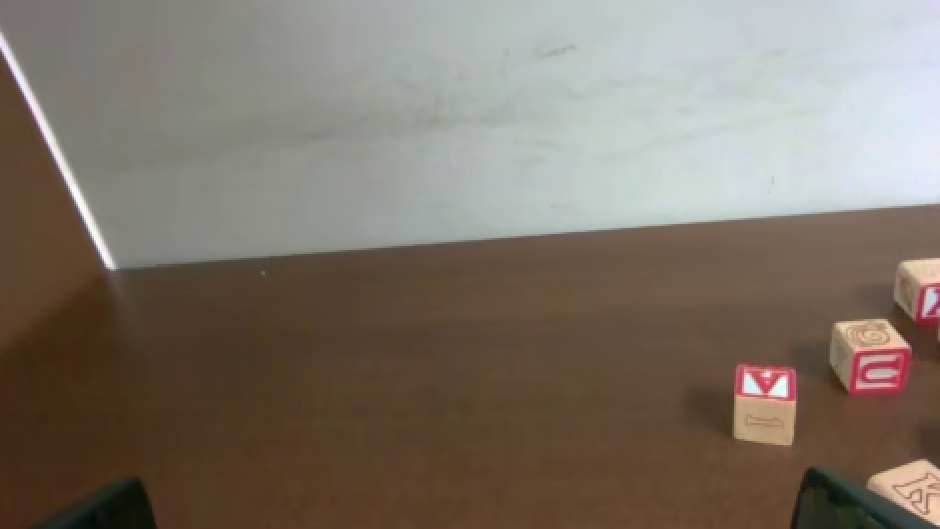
Give the distance from the end effector fingertips to the red-faced cube seen at column 870, row 353. I need it in mm. Answer: About 346 millimeters straight-line.
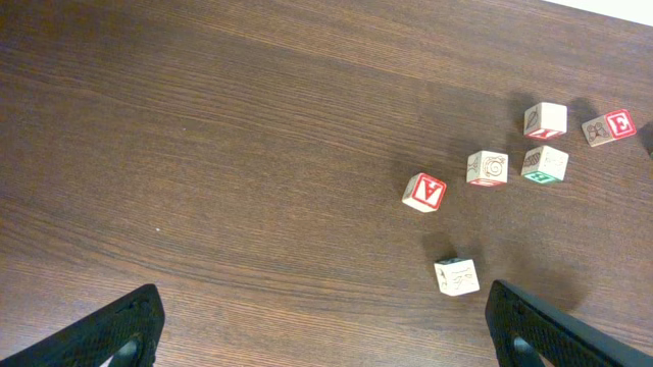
Give the distance from the end effector fingertips to the red-faced cube seen at column 424, row 190. I need it in mm. Answer: About 261 millimeters straight-line.
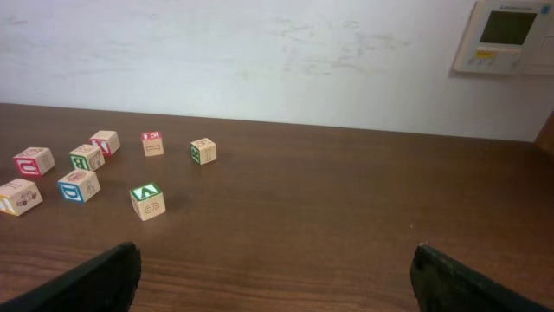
Give the distance from the end effector fingertips to the Q-topped wooden cube seen at column 202, row 146. I need it in mm. Answer: About 375 millimeters straight-line.
